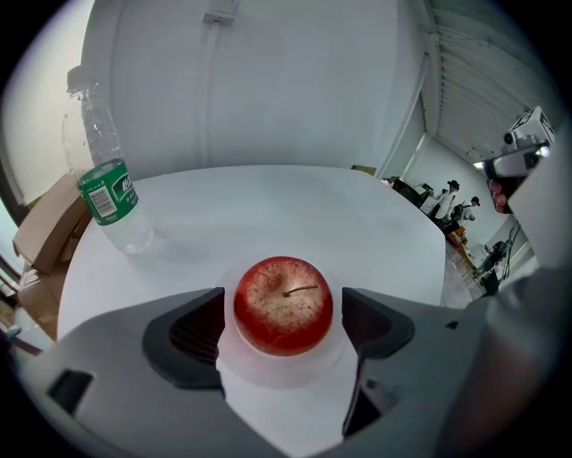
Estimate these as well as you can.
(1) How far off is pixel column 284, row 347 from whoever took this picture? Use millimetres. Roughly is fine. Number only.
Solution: 79
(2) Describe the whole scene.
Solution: A wide-angle view looks over a gripper with dark pads towards a white table holding a red apple and a clear bottle with a green label. Cardboard boxes are at the left, and a plain pale wall is behind the table. In the background on the right, people and equipment can be seen in a larger room.
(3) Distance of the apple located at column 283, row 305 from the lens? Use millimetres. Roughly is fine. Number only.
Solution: 88
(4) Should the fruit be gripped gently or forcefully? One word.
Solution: Gently
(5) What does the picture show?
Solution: A gripper's two jaws are on either side of a red apple on a white table, with a clear plastic bottle standing to the left.
